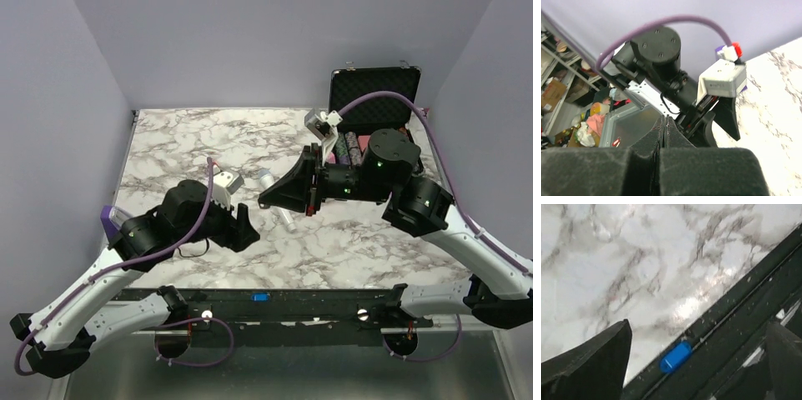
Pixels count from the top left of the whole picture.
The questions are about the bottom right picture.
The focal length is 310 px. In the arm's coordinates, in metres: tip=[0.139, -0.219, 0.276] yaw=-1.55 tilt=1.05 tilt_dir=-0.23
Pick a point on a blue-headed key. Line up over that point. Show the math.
Blue-headed key: at (676, 356)
Spot straight below the gripper: (623, 328)
Offset right in the image: about 0.068 m
Offset up in the image: about -0.036 m
Image right, in the arm's axes = (cos(yaw), sin(yaw)) = (cos(-1.55), sin(-1.55)) = (0.021, -1.000)
Image up, in the arm's axes = (-sin(yaw), cos(yaw)) = (1.000, 0.021)
Move = offset right * image right + offset up * image up = 0.068 * (0.021, -1.000) + (-0.036) * (1.000, 0.021) = (-0.035, -0.069) m
New position = tip + move = (0.139, -0.219) + (-0.035, -0.069) = (0.104, -0.288) m
Length of the move = sqrt((-0.035)^2 + (-0.069)^2) = 0.077 m
Already lined up (within 0.02 m)? 0.077 >= 0.02, so no
